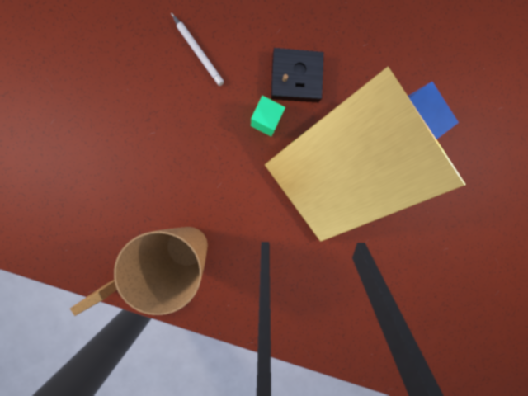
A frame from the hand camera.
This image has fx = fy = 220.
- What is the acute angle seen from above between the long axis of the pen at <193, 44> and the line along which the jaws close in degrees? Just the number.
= 54
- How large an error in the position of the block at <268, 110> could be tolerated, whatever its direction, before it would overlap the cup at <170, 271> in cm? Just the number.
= 17
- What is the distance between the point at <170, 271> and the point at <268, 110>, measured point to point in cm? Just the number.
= 25
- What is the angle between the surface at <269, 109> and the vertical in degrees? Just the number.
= 90
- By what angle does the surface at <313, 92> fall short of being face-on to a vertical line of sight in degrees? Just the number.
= 0
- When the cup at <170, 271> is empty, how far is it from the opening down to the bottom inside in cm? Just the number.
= 10
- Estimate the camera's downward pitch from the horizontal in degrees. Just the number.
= 85
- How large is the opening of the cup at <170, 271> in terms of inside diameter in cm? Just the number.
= 8
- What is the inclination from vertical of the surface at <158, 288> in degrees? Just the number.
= 7
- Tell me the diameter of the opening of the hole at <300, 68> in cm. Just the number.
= 2
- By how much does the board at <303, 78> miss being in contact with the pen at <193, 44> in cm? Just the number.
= 7
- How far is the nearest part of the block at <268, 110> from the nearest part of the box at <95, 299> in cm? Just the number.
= 28
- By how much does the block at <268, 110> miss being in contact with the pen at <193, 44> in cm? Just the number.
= 6
